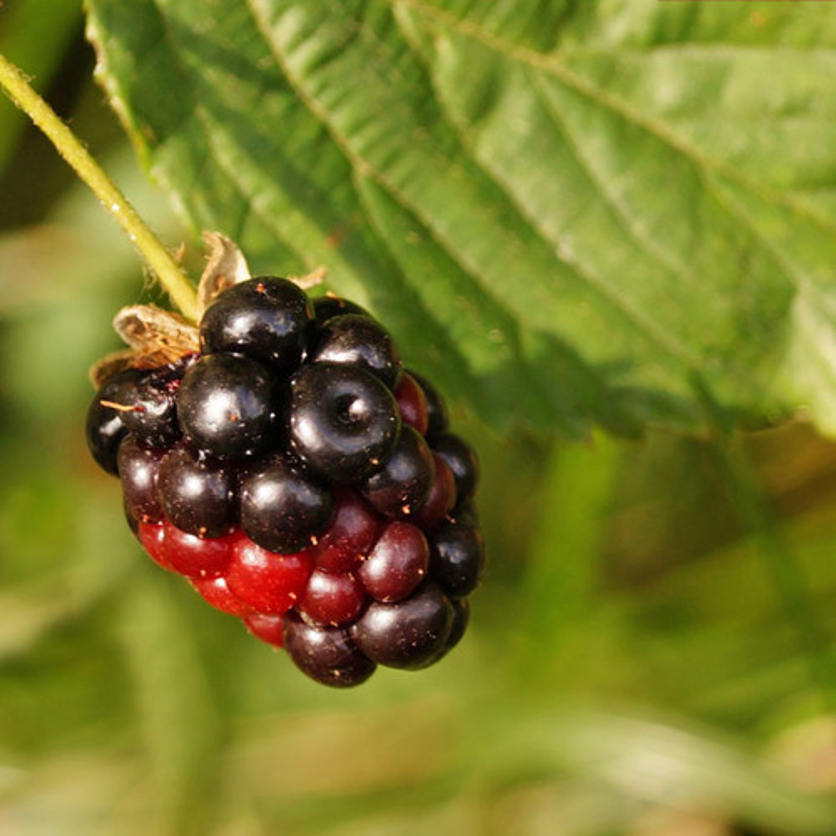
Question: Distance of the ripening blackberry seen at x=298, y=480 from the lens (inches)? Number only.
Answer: 3.1

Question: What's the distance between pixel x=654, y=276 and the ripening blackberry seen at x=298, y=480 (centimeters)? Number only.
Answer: 4.1

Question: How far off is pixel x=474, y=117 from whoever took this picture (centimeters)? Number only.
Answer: 10.9

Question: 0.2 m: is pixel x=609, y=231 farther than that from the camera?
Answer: No.

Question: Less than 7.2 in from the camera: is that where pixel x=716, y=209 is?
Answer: Yes.

